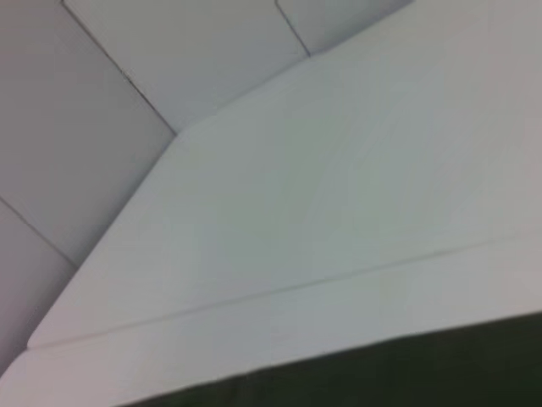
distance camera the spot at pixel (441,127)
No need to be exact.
About 513 mm

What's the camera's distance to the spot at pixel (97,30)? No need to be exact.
About 1086 mm

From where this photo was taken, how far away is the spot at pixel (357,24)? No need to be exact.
About 906 mm

